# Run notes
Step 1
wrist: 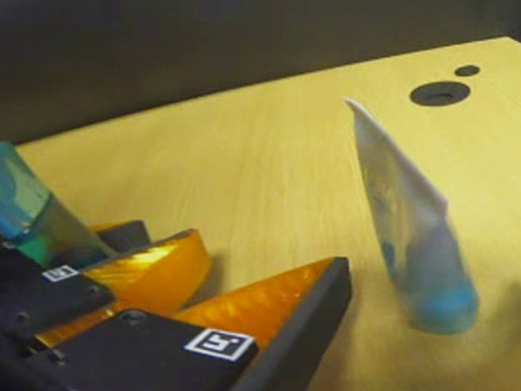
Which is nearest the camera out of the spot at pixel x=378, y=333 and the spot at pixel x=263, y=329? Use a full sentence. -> Measured from the camera, the closer of the spot at pixel x=378, y=333 and the spot at pixel x=263, y=329 is the spot at pixel x=263, y=329.
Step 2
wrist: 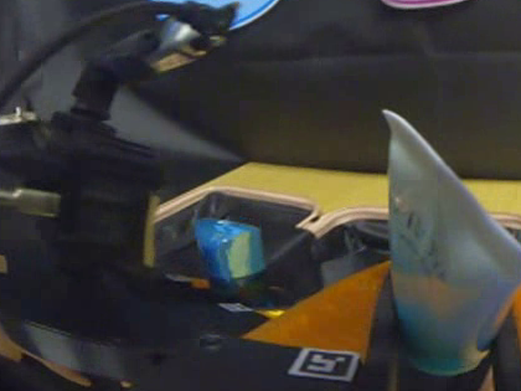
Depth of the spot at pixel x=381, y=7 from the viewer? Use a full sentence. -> The spot at pixel x=381, y=7 lies at roughly 37.1 cm from the camera.
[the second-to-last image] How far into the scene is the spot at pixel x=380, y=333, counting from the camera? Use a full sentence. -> The picture puts the spot at pixel x=380, y=333 at a depth of 14.8 cm.
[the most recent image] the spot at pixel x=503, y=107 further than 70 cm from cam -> no
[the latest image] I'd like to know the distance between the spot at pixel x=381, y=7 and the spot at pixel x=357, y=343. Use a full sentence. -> The spot at pixel x=381, y=7 and the spot at pixel x=357, y=343 are 41.8 cm apart.
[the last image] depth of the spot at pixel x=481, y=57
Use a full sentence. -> The depth at the spot at pixel x=481, y=57 is 33.7 cm.
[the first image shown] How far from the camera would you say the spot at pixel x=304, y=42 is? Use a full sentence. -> The range from the camera to the spot at pixel x=304, y=42 is 39.4 cm.
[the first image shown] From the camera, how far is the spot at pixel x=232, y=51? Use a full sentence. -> Relative to the camera, the spot at pixel x=232, y=51 sits at a depth of 40.4 cm.
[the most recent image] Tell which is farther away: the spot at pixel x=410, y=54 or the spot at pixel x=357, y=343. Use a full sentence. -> Comparing the spot at pixel x=410, y=54 with the spot at pixel x=357, y=343, the object at greater depth is the spot at pixel x=410, y=54.
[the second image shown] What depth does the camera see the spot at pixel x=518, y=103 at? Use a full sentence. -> The range from the camera to the spot at pixel x=518, y=103 is 34.5 cm.
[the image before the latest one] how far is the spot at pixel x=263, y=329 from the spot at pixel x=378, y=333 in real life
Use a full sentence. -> Going straight from the spot at pixel x=378, y=333 to the spot at pixel x=263, y=329 covers 6.9 cm.
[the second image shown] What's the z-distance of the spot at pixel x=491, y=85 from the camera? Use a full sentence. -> The spot at pixel x=491, y=85 appears at a camera distance of 35.1 cm.
